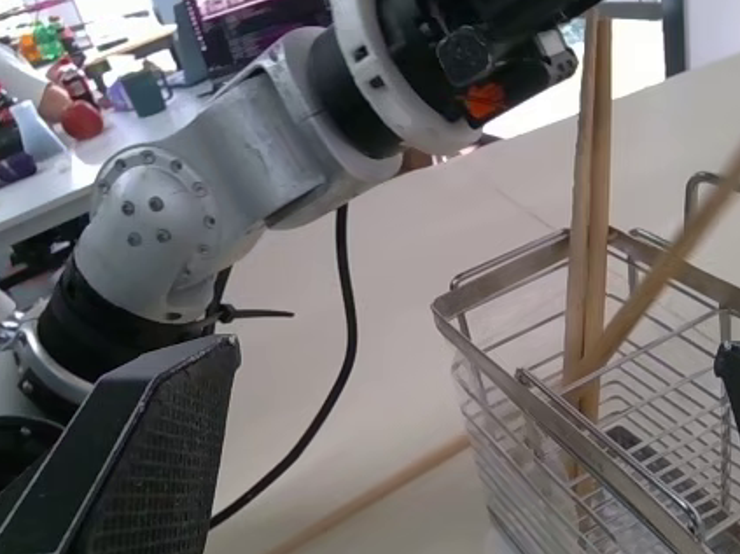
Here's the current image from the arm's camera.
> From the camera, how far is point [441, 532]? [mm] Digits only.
344
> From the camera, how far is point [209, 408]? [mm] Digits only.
89
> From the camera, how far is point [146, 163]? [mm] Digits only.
251
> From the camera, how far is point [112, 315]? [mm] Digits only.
263
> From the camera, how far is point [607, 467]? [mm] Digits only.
184
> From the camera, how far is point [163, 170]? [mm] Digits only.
249
